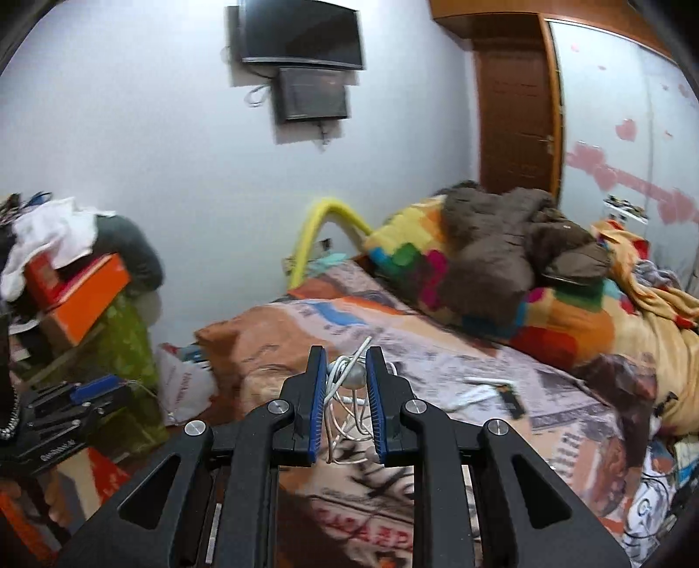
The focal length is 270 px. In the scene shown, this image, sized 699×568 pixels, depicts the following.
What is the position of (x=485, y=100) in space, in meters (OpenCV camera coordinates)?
(1.468, -1.920, 1.941)

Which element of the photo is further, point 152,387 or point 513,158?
point 513,158

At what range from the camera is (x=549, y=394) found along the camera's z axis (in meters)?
0.35

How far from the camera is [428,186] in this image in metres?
2.03

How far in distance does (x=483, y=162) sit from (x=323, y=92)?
209.5 cm

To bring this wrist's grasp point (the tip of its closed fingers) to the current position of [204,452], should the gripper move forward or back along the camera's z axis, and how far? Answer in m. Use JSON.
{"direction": "back", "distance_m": 0.074}

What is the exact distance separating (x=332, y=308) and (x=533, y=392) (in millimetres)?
474

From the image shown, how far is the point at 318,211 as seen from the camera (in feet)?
4.43

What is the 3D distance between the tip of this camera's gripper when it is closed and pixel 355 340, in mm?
417

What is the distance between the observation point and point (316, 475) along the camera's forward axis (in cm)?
34.5

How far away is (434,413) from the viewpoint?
0.233 ft

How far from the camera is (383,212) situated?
175.9 centimetres

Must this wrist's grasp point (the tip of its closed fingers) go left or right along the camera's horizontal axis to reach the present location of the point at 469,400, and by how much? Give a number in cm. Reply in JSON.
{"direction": "right", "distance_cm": 21.2}

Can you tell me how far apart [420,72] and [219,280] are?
2.02 m

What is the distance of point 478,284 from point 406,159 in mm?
1570

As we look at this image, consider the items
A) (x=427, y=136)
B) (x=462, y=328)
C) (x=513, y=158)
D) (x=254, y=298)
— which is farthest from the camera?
(x=513, y=158)

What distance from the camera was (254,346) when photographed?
50.5 cm

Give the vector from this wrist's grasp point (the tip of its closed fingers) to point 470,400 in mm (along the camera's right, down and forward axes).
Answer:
(214, 148, 255)

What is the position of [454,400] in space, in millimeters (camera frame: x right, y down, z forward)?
(189, 185, 395)

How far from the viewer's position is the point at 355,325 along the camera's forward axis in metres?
0.57

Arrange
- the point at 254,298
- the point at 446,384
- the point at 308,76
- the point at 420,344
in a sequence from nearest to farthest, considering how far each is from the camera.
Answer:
the point at 446,384
the point at 420,344
the point at 308,76
the point at 254,298

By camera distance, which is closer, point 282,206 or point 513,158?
point 282,206

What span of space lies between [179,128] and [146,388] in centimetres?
95.6

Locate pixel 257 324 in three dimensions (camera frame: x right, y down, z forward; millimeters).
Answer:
(-177, 75, 549)

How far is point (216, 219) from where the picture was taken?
105.9cm

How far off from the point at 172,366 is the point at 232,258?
0.57 metres
